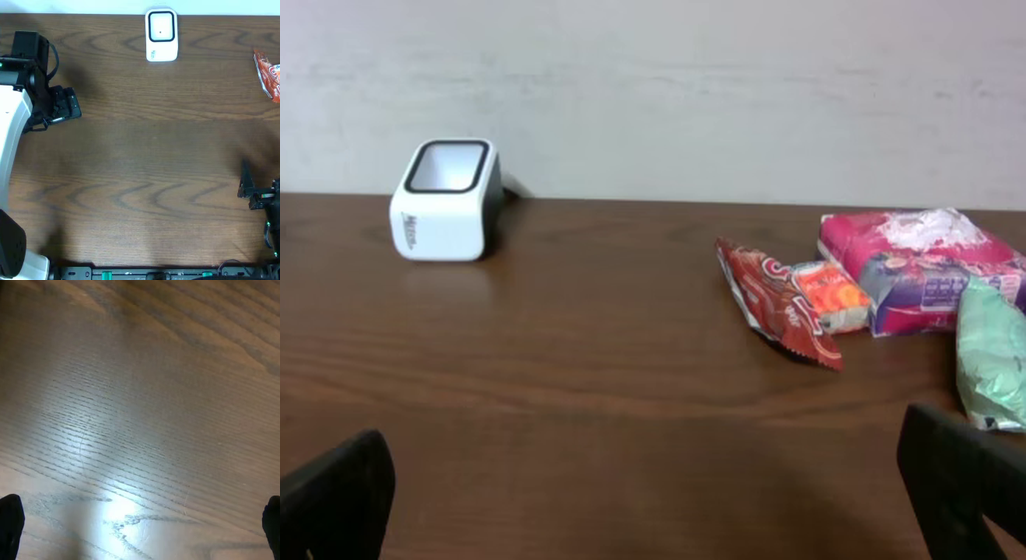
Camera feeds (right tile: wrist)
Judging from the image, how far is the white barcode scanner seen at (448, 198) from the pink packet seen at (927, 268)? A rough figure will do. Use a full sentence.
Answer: Going straight from the white barcode scanner seen at (448, 198) to the pink packet seen at (927, 268) covers 40cm.
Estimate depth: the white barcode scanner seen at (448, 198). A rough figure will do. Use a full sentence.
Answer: From where the picture was taken, the white barcode scanner seen at (448, 198) is about 45cm away.
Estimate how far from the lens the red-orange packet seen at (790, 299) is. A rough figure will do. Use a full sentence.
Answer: From the lens, the red-orange packet seen at (790, 299) is about 37cm away.
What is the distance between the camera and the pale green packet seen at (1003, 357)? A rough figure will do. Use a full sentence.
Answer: The pale green packet seen at (1003, 357) lies at roughly 31cm from the camera.
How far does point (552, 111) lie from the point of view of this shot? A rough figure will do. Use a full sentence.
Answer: The estimated depth of point (552, 111) from the camera is 55cm.
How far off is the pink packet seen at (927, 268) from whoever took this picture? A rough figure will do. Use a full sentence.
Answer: The pink packet seen at (927, 268) appears at a camera distance of 38cm.
